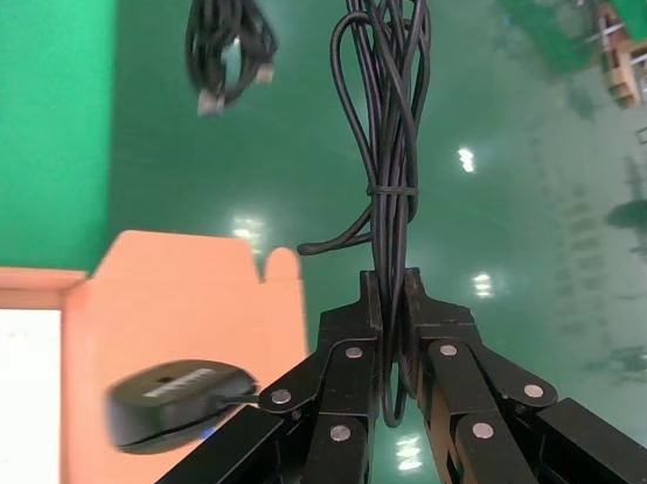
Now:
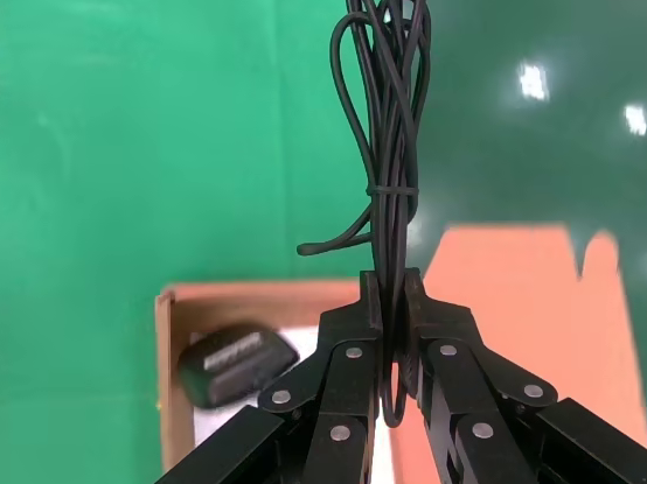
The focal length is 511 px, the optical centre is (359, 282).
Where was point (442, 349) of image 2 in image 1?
on the gripper
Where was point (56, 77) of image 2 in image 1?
out of view
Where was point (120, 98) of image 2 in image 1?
out of view
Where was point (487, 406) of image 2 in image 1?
on the gripper
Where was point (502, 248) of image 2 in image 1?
[189, 251]
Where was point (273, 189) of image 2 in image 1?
out of view
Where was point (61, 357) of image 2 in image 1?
out of view
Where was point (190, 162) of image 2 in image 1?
out of view
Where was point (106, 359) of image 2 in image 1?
out of view
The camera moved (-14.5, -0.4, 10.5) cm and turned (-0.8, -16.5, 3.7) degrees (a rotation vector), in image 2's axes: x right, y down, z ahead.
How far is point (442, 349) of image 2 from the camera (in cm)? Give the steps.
In image 1: it moves with the camera, so can't triangulate
Estimated depth ≈ 11.5 cm
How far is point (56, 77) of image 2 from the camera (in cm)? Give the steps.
In image 1: out of view, so can't triangulate
Estimated depth ≈ 32.7 cm
